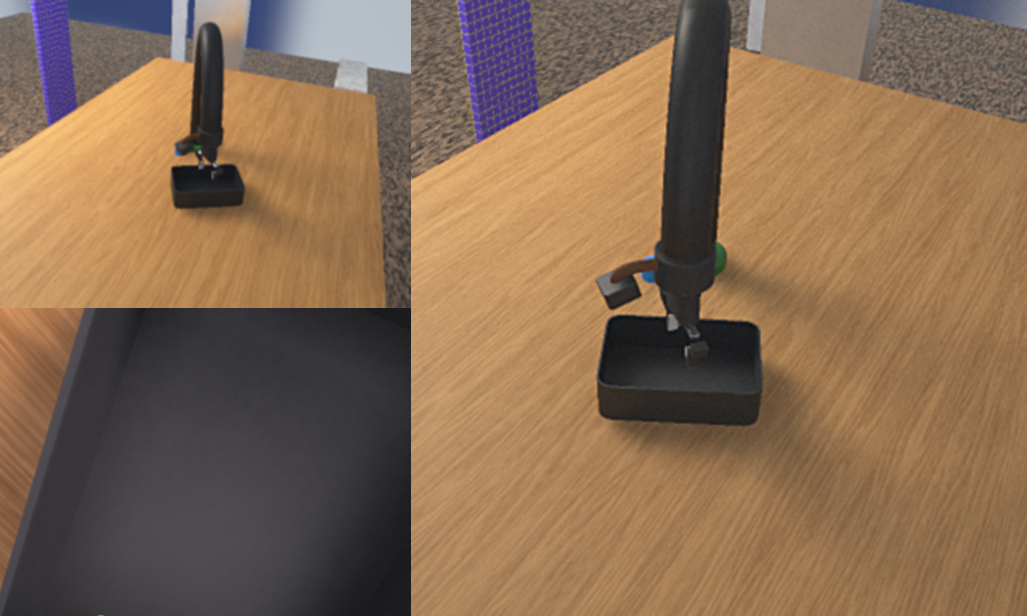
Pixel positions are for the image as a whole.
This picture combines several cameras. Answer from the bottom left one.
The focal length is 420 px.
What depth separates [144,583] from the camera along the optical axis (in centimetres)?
17.9

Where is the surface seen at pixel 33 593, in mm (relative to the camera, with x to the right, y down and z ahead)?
(-63, 48, 156)

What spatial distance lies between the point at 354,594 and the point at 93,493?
117 millimetres

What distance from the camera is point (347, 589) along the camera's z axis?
0.174m

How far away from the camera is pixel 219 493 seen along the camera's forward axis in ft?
0.545

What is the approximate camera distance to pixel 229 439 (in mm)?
160

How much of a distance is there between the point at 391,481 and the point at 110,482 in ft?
0.363

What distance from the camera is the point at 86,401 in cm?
12.4

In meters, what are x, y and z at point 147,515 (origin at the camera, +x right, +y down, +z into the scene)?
(-0.023, 0.022, 0.171)

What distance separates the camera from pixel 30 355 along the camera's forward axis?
0.159 metres

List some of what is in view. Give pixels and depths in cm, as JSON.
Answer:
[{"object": "bin", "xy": [288, 472], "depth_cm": 16.2}]

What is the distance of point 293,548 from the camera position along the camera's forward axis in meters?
0.170

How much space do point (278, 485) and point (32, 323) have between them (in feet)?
0.356

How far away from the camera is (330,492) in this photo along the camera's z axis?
16.3 cm
